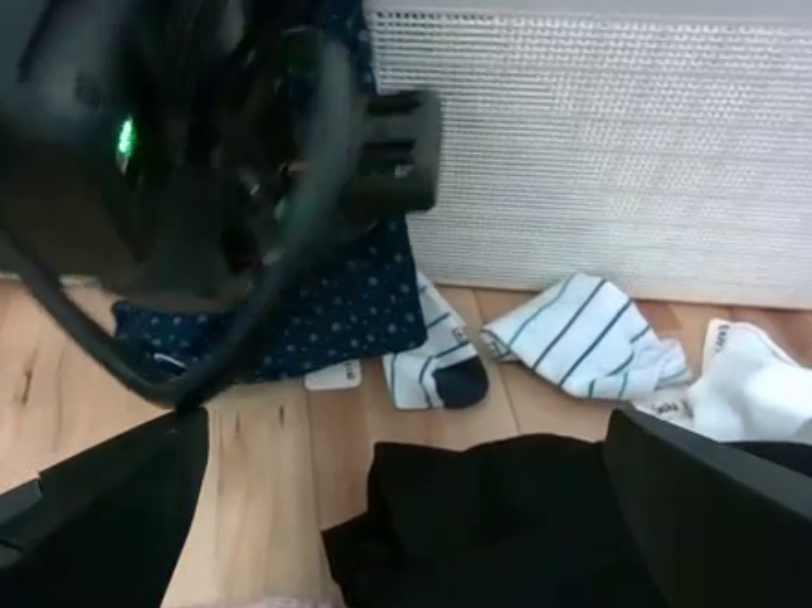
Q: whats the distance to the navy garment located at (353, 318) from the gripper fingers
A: 9.5 in.
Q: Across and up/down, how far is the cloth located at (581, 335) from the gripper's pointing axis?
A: 5.0 in right; 2.8 in down.
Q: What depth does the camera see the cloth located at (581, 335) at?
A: 14.2 in.
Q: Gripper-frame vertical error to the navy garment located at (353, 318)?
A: 2.2 in down.
